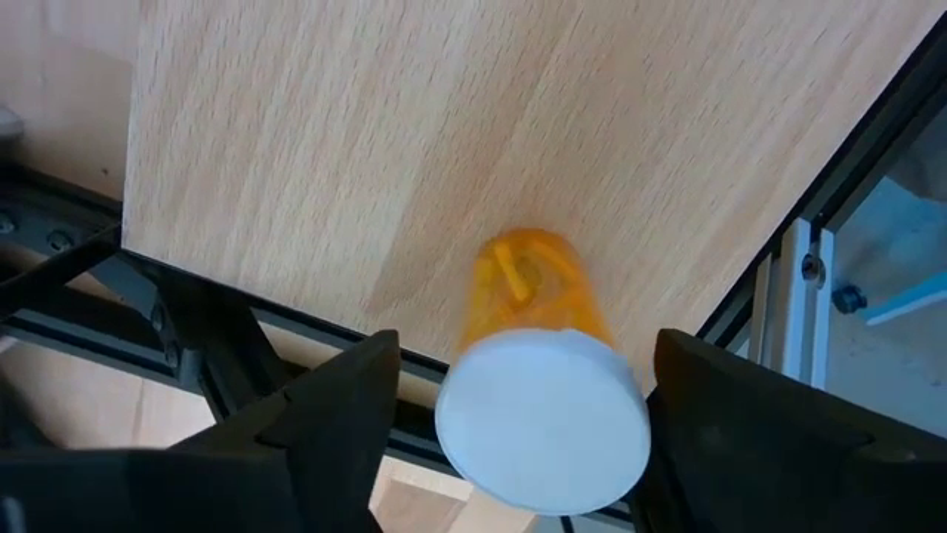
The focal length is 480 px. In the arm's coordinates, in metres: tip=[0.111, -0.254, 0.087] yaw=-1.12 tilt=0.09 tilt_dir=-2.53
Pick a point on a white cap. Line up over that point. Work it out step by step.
White cap: at (540, 407)
Where the gripper would land: (522, 354)
Error right in the image ≈ 0.001 m
Error up in the image ≈ -0.002 m
Image right, in the arm's axes = (cos(yaw), sin(yaw)) = (cos(-1.12), sin(-1.12)) = (0.436, -0.900)
Image up, in the arm's axes = (-sin(yaw), cos(yaw)) = (0.900, 0.436)
Move = error right × image right + error up × image up = 0.001 × (0.436, -0.900) + (-0.002) × (0.900, 0.436) = (-0.001, -0.002) m
New position = tip + move = (0.111, -0.254) + (-0.001, -0.002) = (0.110, -0.256) m
Distance to move = √((-0.001)² + (-0.002)²) = 0.002 m
Already lined up (within 0.02 m)? 0.002 < 0.02, so yes
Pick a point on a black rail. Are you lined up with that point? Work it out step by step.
Black rail: at (224, 317)
Where the gripper would land: (522, 354)
Error right in the image ≈ -0.100 m
Error up in the image ≈ -0.024 m (measured parallel to the ground, though from here the point appears above the landing spot)
Image right, in the arm's axes = (cos(yaw), sin(yaw)) = (cos(-1.12), sin(-1.12)) = (0.436, -0.900)
Image up, in the arm's axes = (-sin(yaw), cos(yaw)) = (0.900, 0.436)
Move = error right × image right + error up × image up = -0.100 × (0.436, -0.900) + (-0.024) × (0.900, 0.436) = (-0.065, 0.080) m
New position = tip + move = (0.111, -0.254) + (-0.065, 0.080) = (0.046, -0.174) m
Distance to move = √((-0.065)² + 0.080²) = 0.103 m
Lined up (within 0.02 m)? 0.103 ≥ 0.02, so no
